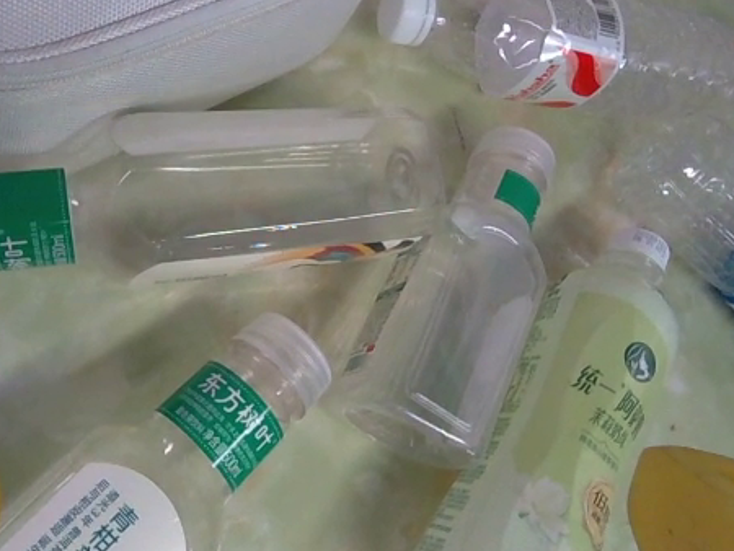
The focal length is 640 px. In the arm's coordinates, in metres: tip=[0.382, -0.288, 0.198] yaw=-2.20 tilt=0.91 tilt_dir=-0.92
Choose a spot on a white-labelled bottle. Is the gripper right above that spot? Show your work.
White-labelled bottle: at (106, 540)
Where the gripper would land: (176, 454)
Gap right in the image ≈ -0.020 m
Gap up in the image ≈ -0.025 m
Image right, in the arm's axes = (cos(yaw), sin(yaw)) = (cos(-2.20), sin(-2.20)) = (-0.589, -0.808)
Image up, in the arm's axes = (-sin(yaw), cos(yaw)) = (0.808, -0.589)
Move = gap right · image right + gap up · image up = -0.020 · (-0.589, -0.808) + (-0.025) · (0.808, -0.589) = (-0.008, 0.031) m
Goal = tip + move = (0.382, -0.288) + (-0.008, 0.031) = (0.374, -0.257) m
Distance to move = √((-0.008)² + 0.031²) = 0.032 m
Lined up (within 0.02 m)? 0.032 ≥ 0.02, so no
